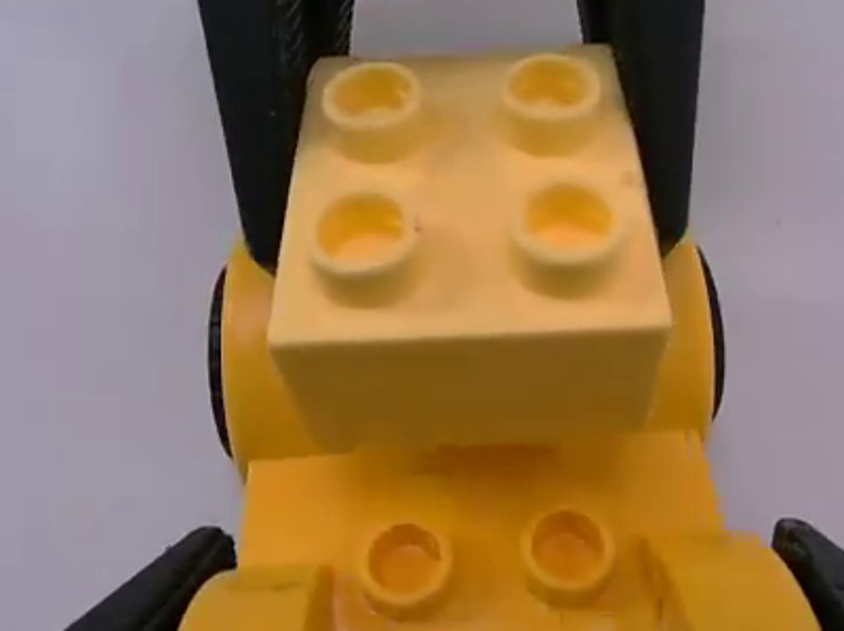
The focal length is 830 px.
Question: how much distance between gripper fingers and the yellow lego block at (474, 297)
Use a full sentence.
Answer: The gap between the jaw tips and the yellow lego block at (474, 297) is about 4.0 cm.

